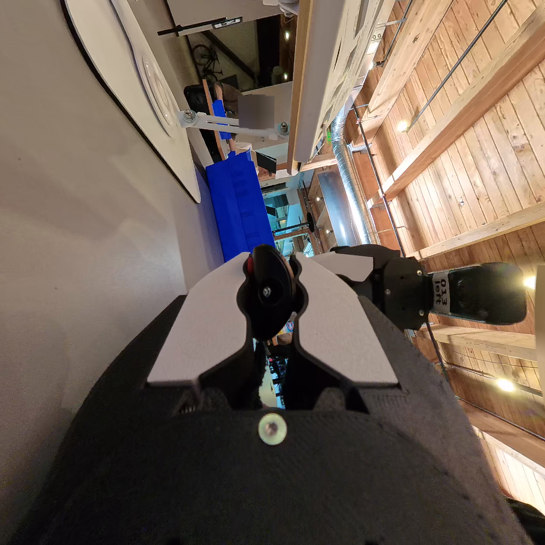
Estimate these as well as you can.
1. In this picture, how far from the camera is the surface at [302, 90]?
9.3 in
2. Would the surface at [58, 379] be farther from the viewpoint than the surface at [71, 72]? Write 1 for yes and 0 for no.
0
3. I'm trying to figure out how much farther back the surface at [454, 183] is than the surface at [153, 290]. Any idea?
109.8 in
4. Does the surface at [362, 173] lie beyond 86 in of the camera? Write 1 for yes and 0 for no.
1
5. Where along the depth axis is the surface at [368, 236], counting from the camera?
158.6 in
6. how far between the surface at [153, 290] and the surface at [58, 379]
3.1 in
7. Tell me how far it is between the surface at [362, 173] and the surface at [302, 90].
198.7 in
